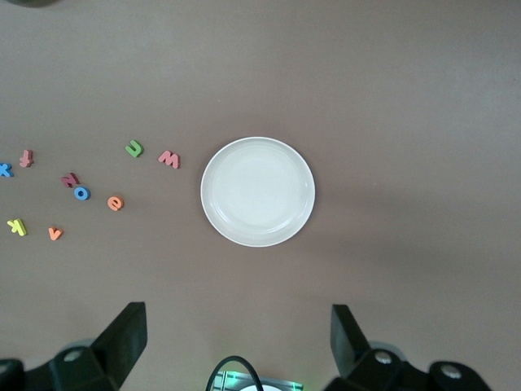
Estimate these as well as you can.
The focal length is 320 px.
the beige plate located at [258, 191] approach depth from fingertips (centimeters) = 40.9
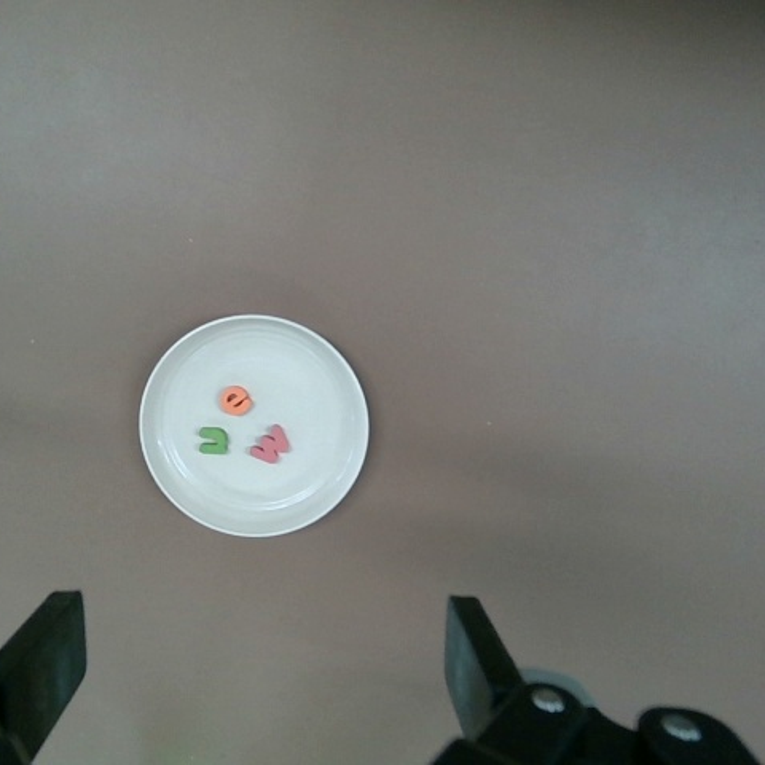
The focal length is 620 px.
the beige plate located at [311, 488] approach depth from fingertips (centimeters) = 39.0
